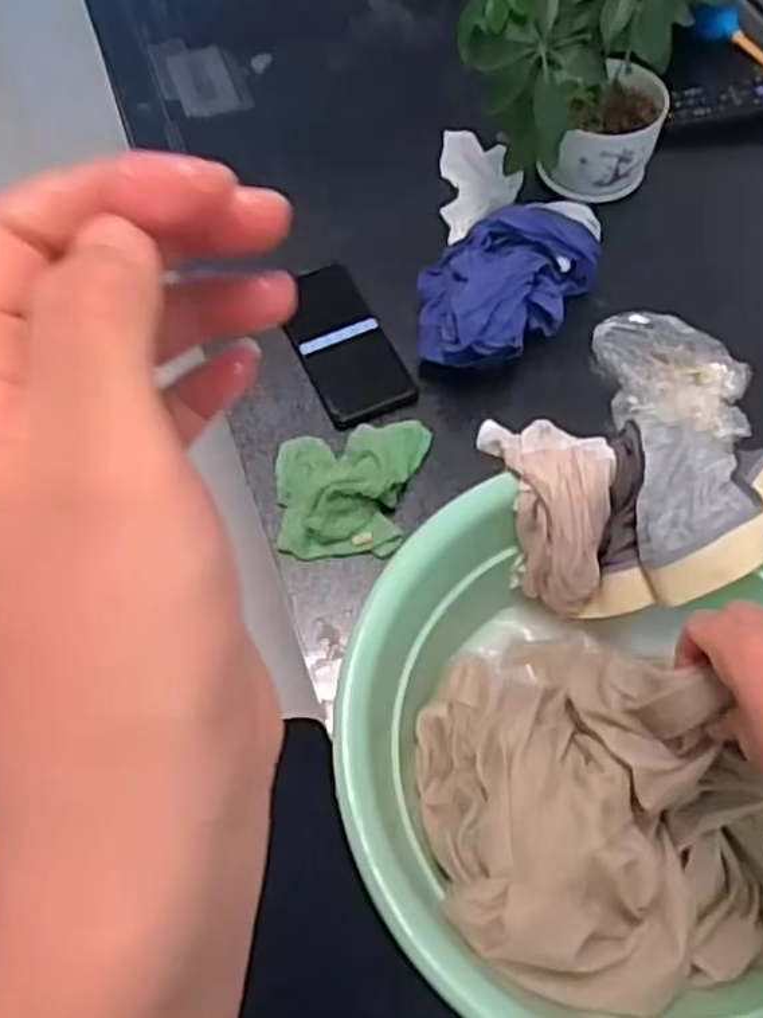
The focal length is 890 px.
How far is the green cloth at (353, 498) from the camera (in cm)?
68.9
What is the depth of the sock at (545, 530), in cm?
59.0
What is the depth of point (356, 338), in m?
0.773
